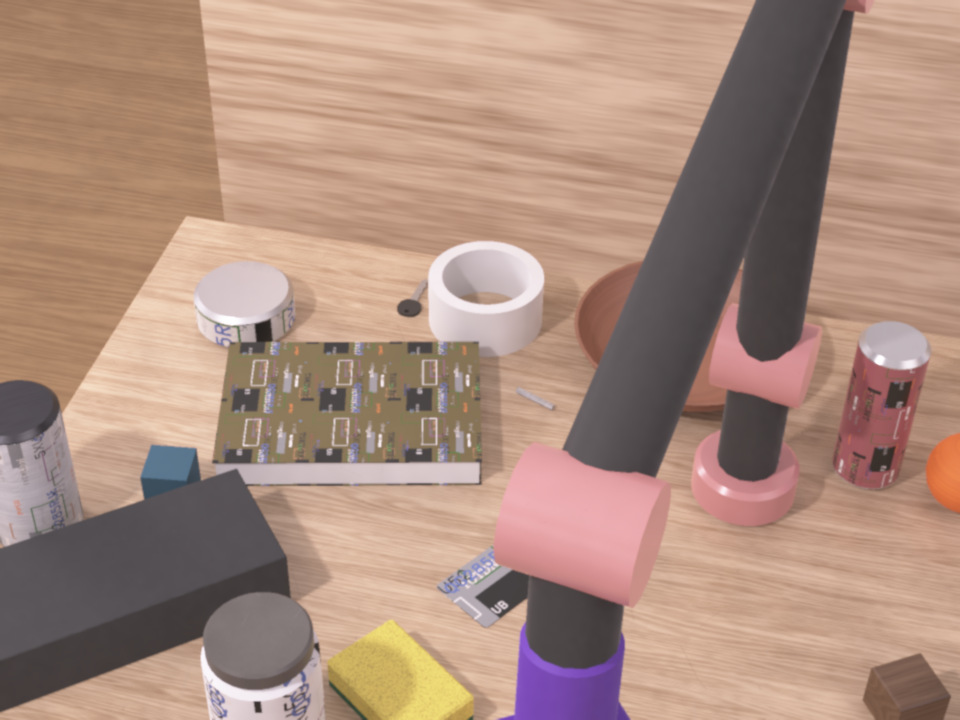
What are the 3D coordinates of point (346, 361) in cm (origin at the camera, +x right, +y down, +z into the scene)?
(-11.0, 0.1, 134.2)

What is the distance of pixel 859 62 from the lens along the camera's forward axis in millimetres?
1389

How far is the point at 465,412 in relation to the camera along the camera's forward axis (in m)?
1.299

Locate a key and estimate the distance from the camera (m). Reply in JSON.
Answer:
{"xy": [412, 302], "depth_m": 1.436}

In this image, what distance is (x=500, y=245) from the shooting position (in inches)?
56.14

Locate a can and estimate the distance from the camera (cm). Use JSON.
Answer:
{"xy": [34, 464], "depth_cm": 115.5}

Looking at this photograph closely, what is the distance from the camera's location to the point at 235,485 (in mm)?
1200

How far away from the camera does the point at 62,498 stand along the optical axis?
1193 millimetres

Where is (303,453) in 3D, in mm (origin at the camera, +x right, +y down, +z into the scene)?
(-136, 72, 1262)

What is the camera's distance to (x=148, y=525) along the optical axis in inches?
46.02

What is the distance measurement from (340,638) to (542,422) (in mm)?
269

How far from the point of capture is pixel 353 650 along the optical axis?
111.8 cm

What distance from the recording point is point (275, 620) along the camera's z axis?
1010 millimetres

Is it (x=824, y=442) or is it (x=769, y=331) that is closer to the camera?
(x=769, y=331)

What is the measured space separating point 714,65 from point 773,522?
1.376 feet

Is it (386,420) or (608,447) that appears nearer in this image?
(608,447)

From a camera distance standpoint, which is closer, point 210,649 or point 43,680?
point 210,649

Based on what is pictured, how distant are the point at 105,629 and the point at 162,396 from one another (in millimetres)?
284

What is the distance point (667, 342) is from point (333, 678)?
17.56 inches
